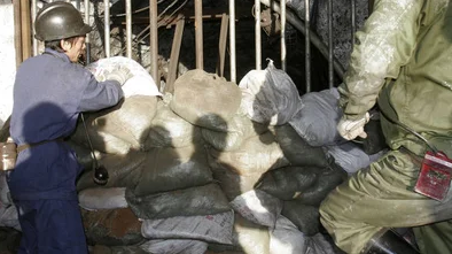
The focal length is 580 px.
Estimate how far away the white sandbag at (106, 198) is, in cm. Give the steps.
Edge pixels: (78, 200), (125, 196)
Physical size ≈ 31.2 cm
Size in the image = √((125 - 78)² + (200 - 196)²) = 47 px
Distance = focal length × physical size / size in the image = 580 × 31.2 / 47 = 385.0 cm
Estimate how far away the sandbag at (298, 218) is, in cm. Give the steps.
Edge pixels: (281, 213), (319, 213)
Physical size ≈ 25.4 cm
Size in the image = 319 - 281 = 38 px
Distance = focal length × physical size / size in the image = 580 × 25.4 / 38 = 387.7 cm
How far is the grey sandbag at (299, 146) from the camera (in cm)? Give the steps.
Edge pixels: (269, 127), (325, 167)
Physical size ≈ 45.4 cm
Size in the image = √((325 - 269)² + (167 - 127)²) = 69 px
Distance = focal length × physical size / size in the image = 580 × 45.4 / 69 = 381.6 cm
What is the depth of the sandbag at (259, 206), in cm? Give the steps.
Edge pixels: (230, 201), (276, 222)
Physical size ≈ 32.7 cm
Size in the image = √((276 - 230)² + (222 - 201)²) = 51 px
Distance = focal length × physical size / size in the image = 580 × 32.7 / 51 = 371.9 cm
